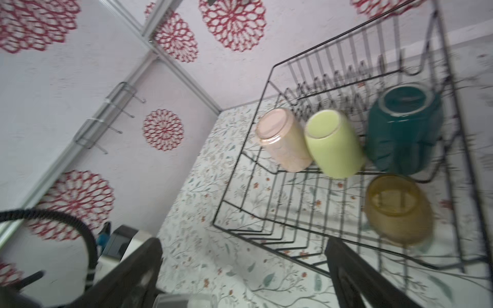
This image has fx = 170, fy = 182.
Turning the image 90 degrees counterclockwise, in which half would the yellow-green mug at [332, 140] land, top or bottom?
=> Top
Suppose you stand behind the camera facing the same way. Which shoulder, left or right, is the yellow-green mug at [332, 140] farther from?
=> Left
